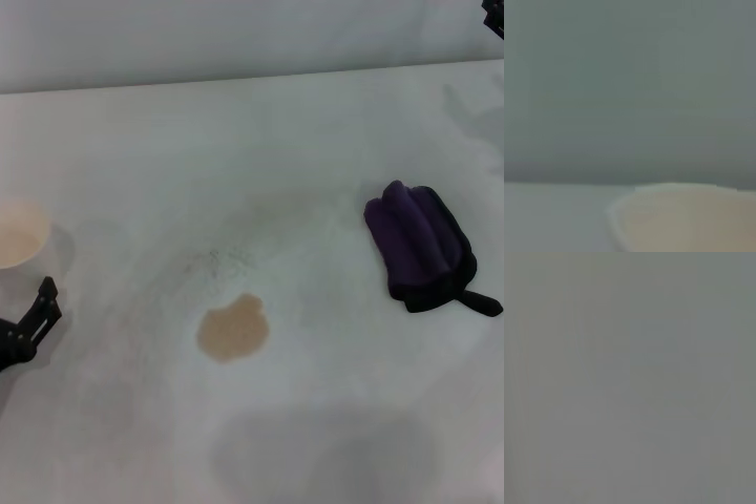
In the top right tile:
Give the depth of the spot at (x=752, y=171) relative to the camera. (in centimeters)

about 54.7 centimeters

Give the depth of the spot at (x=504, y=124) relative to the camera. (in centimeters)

about 48.9 centimeters

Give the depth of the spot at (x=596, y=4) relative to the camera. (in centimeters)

about 47.6 centimeters

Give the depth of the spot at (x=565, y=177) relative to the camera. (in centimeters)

about 51.6 centimeters

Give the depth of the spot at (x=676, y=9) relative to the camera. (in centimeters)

about 49.4 centimeters

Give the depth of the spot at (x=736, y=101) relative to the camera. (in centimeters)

about 52.6 centimeters

